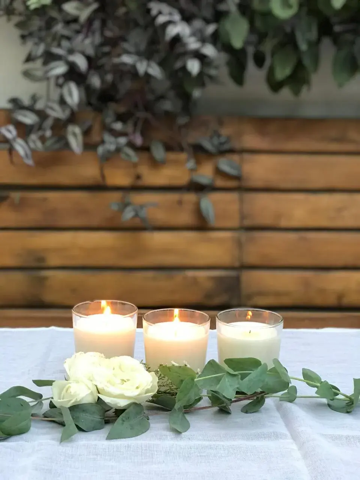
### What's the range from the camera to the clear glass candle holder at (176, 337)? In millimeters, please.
Somewhere near 833 millimeters.

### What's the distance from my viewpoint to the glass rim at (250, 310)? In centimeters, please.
I'd estimate 88 centimeters.

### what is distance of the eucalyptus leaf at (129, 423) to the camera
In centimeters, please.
It's roughly 72 centimeters from the lens.

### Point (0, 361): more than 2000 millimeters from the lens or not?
No.

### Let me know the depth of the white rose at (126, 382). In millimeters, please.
Roughly 728 millimeters from the viewpoint.

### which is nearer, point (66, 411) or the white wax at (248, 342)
Point (66, 411) is in front.

